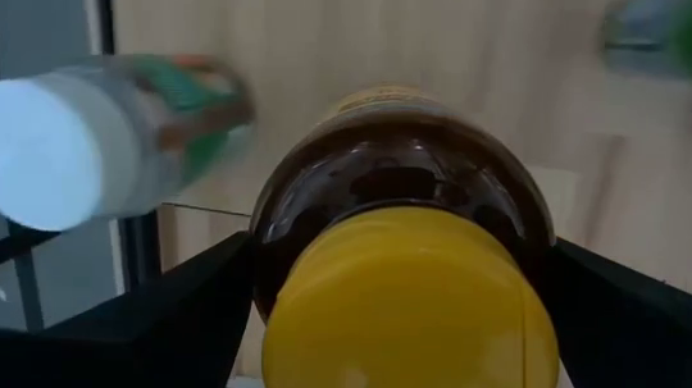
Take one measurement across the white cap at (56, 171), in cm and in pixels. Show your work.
True size ~ 4.4 cm
Edge pixels: (27, 78), (74, 225)
Size in pixels = sqrt((74 - 27)**2 + (225 - 78)**2) = 154 px
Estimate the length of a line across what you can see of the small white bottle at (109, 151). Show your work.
True size ~ 5.5 cm
Edge pixels: (90, 59), (123, 215)
Size in pixels = sqrt((123 - 90)**2 + (215 - 59)**2) = 159 px
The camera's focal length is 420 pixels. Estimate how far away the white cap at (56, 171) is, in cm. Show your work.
Depth = focal length * true size / size in pixels = 420 * 4.4 / 154 = 12.0 cm
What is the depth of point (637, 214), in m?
0.265
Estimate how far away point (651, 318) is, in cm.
6.7
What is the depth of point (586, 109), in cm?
24.9
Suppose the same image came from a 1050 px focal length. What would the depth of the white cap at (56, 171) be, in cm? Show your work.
Depth = focal length * true size / size in pixels = 1050 * 4.4 / 154 = 30.0 cm
